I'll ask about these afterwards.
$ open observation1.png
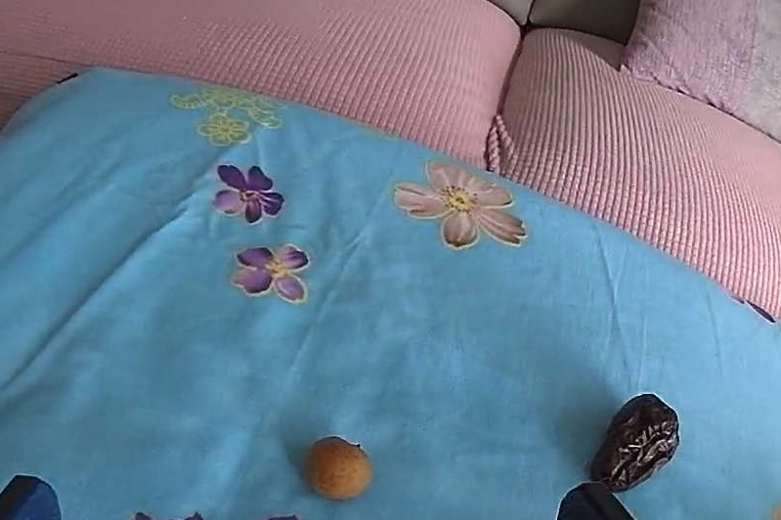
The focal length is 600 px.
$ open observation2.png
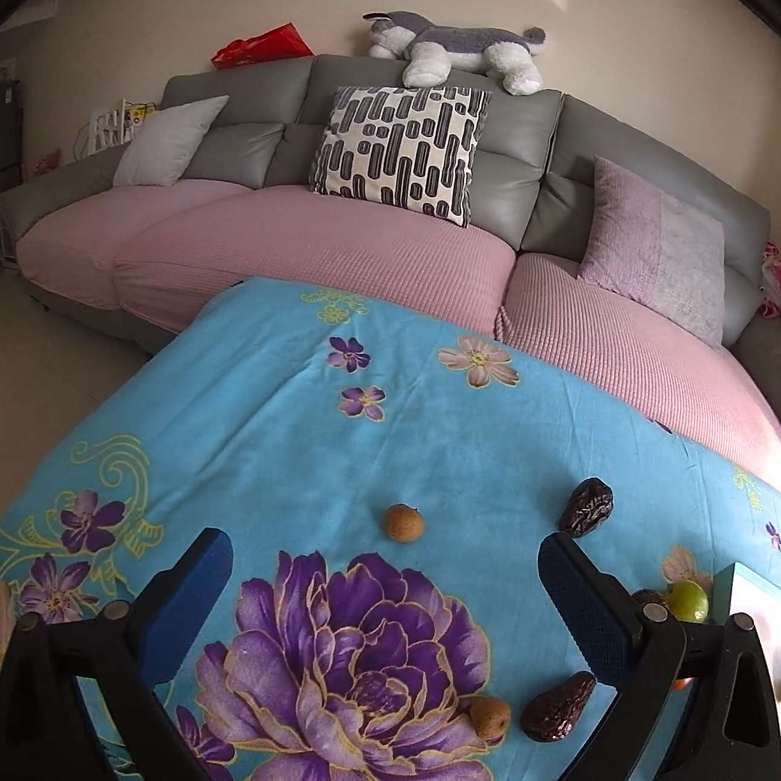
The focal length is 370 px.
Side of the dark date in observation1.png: right.
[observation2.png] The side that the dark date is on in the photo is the right.
